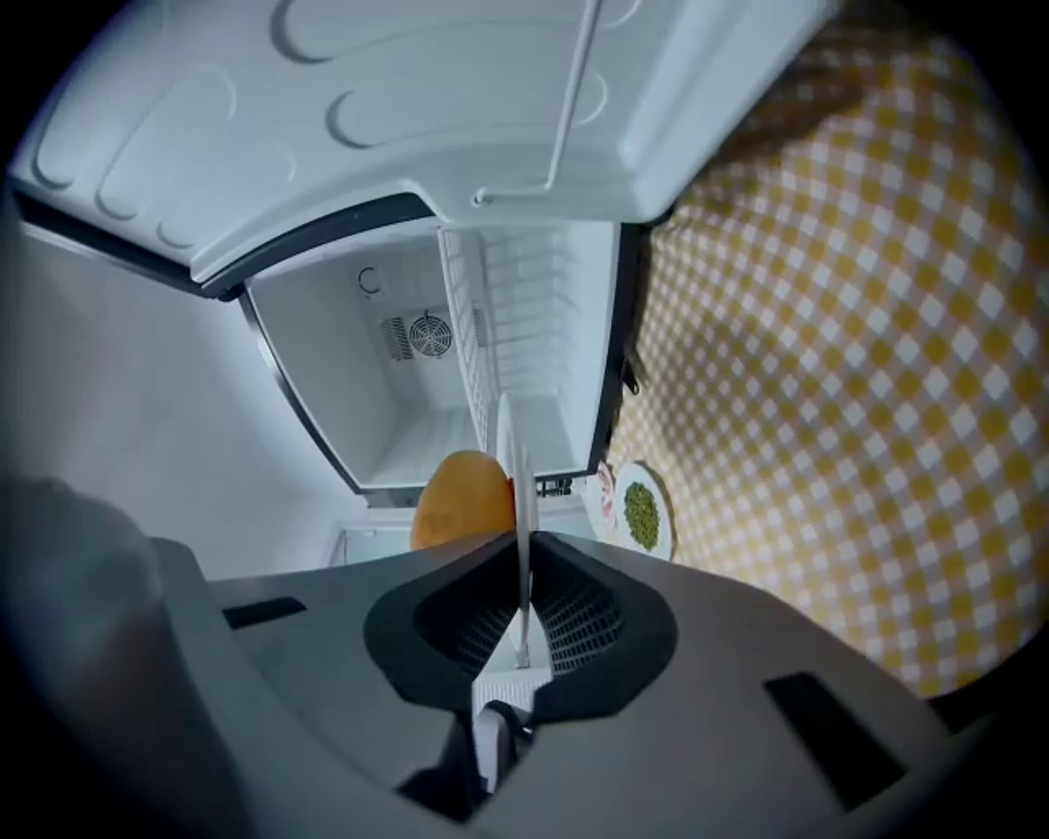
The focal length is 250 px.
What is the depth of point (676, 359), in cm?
22.8
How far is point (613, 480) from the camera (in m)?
0.411
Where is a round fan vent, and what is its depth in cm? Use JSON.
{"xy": [431, 336], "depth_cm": 45.2}
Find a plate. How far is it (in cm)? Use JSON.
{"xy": [631, 472], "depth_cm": 33.3}
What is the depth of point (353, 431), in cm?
38.9
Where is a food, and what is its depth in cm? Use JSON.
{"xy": [640, 505], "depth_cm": 31.4}
